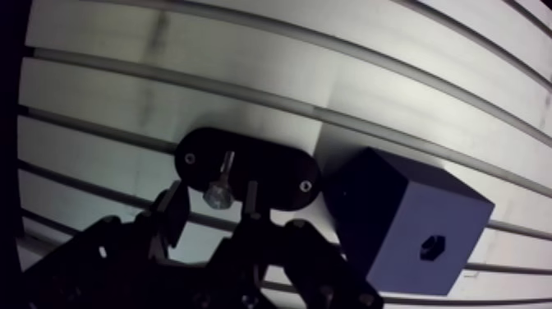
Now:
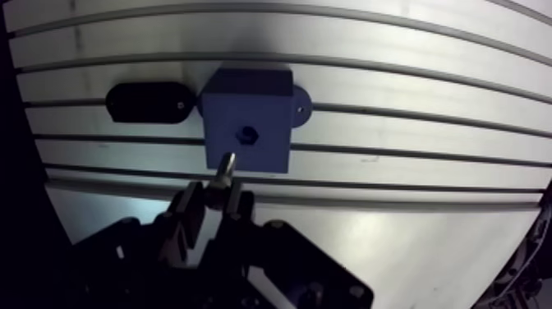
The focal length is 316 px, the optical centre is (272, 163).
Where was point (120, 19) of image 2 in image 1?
[246, 27]
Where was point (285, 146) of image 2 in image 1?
[460, 265]
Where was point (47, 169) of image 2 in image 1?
[25, 219]
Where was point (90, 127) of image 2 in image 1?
[125, 181]
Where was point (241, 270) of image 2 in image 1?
on the gripper
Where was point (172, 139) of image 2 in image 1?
hidden
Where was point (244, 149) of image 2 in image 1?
[421, 265]
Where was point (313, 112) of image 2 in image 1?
hidden
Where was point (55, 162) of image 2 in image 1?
[43, 213]
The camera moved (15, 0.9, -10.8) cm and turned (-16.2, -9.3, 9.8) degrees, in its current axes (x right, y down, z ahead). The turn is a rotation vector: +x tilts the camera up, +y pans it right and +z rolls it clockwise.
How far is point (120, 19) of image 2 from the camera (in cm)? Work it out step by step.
Match in image 1: (246, 27)
Lens distortion: too large to triangulate
Depth by eye: about 27.4 cm
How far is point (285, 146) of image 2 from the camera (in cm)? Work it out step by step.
Match in image 1: (460, 265)
Lens distortion: too large to triangulate
Depth by eye: about 27.0 cm
